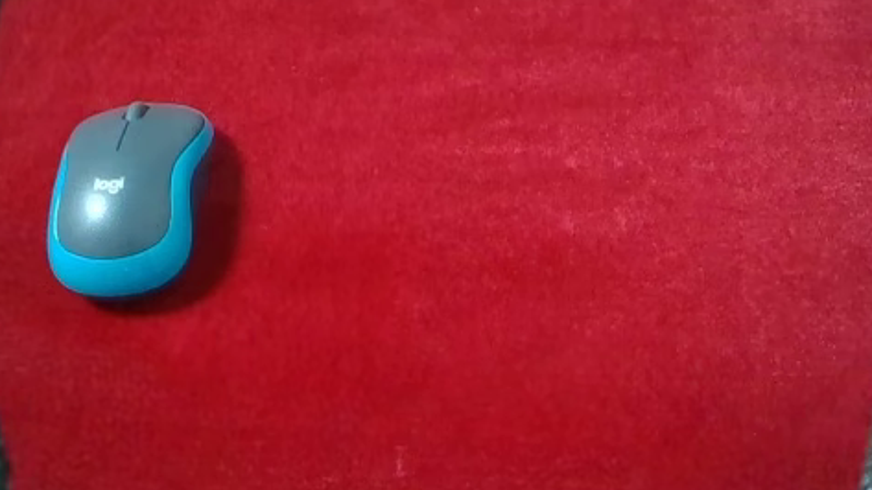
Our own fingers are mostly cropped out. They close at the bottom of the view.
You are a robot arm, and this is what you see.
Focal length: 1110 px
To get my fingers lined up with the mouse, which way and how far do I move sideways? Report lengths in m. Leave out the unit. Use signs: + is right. -0.101
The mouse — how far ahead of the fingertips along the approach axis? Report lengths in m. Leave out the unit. 0.289
